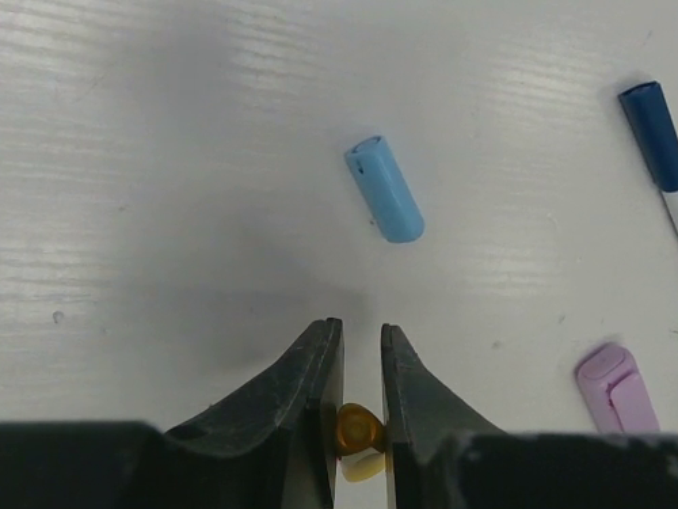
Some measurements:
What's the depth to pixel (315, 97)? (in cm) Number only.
14.6
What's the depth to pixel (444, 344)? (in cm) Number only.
18.2
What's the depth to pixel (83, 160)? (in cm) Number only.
13.6
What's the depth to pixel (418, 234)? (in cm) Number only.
15.6
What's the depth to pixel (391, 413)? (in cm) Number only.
8.5
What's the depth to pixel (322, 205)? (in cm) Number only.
15.6
